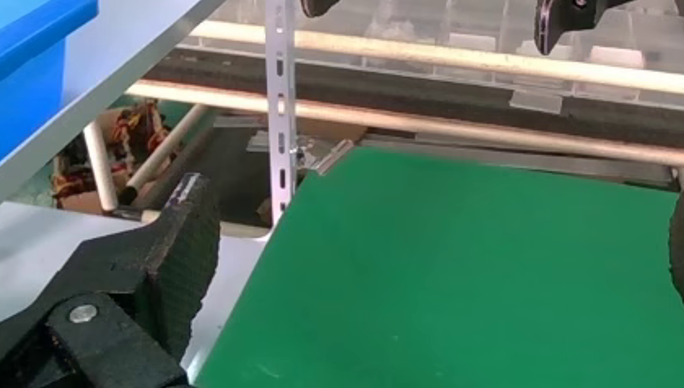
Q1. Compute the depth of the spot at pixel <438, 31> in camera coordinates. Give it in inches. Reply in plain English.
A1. Maybe 44 in.

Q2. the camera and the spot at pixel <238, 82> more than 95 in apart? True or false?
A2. False

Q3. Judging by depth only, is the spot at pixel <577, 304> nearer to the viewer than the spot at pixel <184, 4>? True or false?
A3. False

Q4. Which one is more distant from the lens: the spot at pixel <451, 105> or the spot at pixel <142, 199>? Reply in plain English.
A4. Looks like the spot at pixel <142, 199>.

